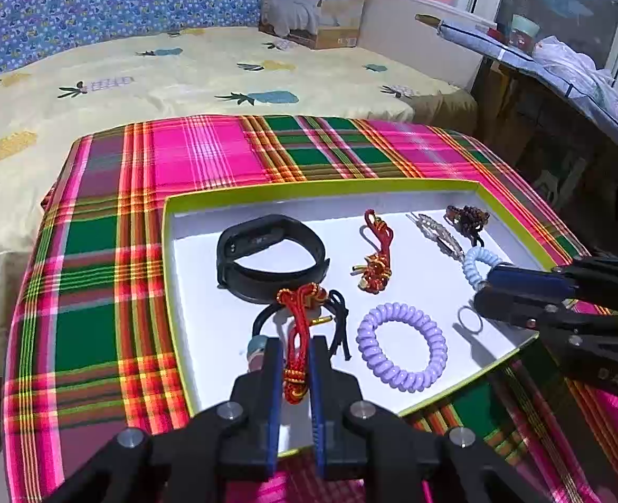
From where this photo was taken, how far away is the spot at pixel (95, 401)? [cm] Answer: The range from the camera to the spot at pixel (95, 401) is 11.4 centimeters.
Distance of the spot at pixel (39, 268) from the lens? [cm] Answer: From the viewpoint of this photo, the spot at pixel (39, 268) is 15.3 centimeters away.
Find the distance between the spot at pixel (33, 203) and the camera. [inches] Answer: From the viewpoint of this photo, the spot at pixel (33, 203) is 11.1 inches away.
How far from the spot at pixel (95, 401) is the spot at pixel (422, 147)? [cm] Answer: The actual distance between the spot at pixel (422, 147) and the spot at pixel (95, 401) is close to 42.3 centimeters.
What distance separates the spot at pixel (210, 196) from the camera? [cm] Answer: The spot at pixel (210, 196) appears at a camera distance of 19.0 centimeters.
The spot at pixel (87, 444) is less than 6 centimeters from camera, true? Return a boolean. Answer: false
